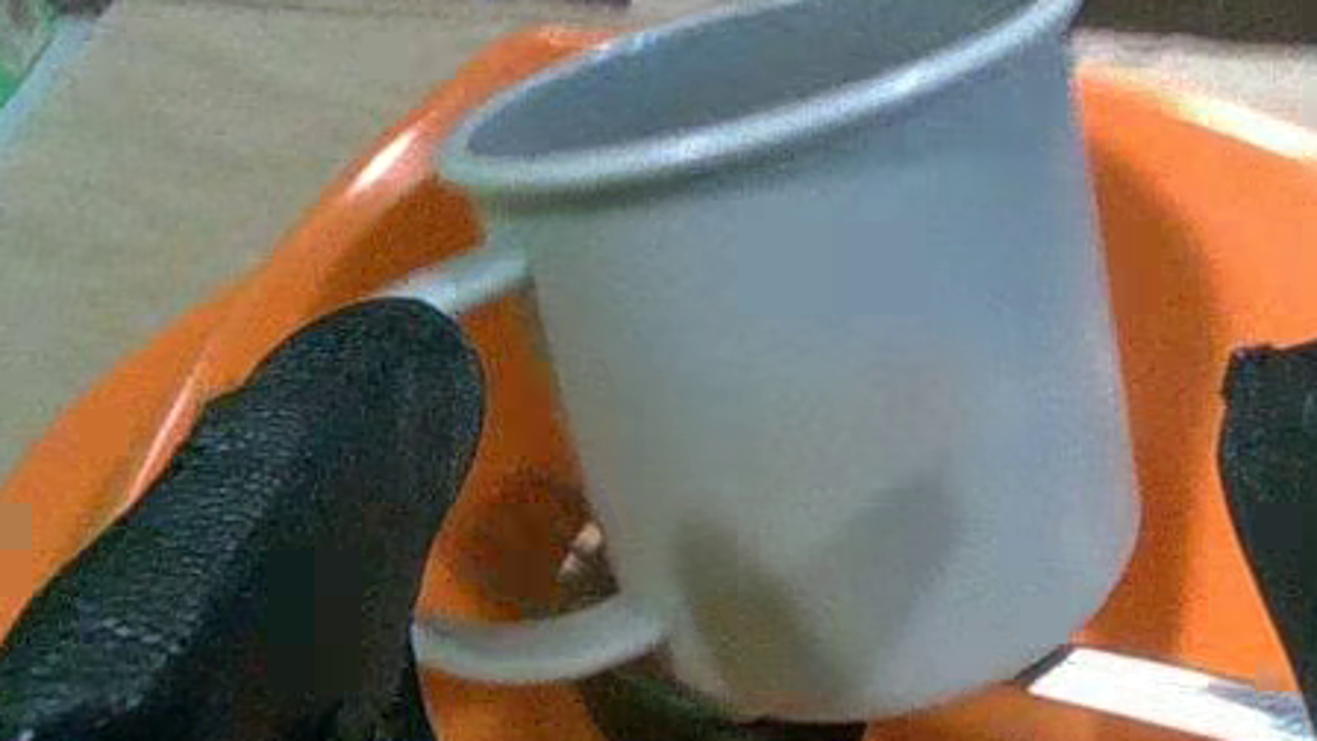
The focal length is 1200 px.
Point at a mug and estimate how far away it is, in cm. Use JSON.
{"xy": [792, 222], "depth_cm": 13.8}
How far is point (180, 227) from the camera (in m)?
0.30
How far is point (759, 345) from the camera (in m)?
0.14
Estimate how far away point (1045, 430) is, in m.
0.16
